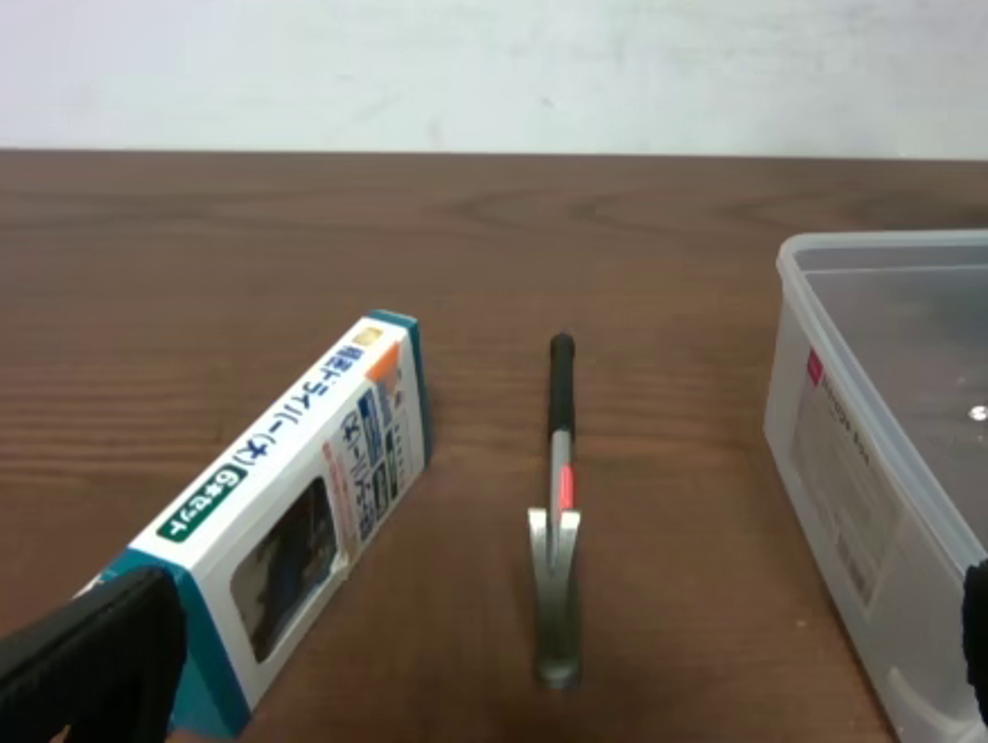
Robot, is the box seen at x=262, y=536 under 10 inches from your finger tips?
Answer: yep
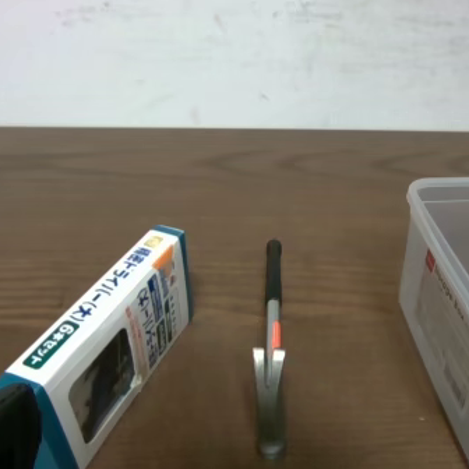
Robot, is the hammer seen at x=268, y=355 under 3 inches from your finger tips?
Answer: nope
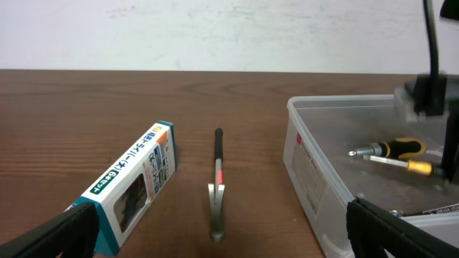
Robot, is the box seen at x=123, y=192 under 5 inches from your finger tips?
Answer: nope
